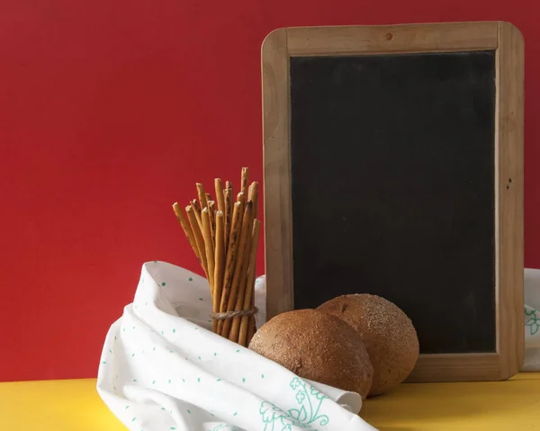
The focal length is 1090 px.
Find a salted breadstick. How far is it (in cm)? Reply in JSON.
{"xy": [238, 265], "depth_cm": 85.4}
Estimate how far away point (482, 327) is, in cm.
88.9
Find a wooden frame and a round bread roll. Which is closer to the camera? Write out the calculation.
Wooden frame: at (502, 170), depth ≈ 88.1 cm
Round bread roll: at (317, 349), depth ≈ 76.8 cm
Compare the depths: 76.8 < 88.1
Closer: round bread roll
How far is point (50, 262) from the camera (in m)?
1.006
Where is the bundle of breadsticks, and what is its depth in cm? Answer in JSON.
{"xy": [227, 252], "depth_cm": 85.1}
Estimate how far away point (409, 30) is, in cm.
88.1
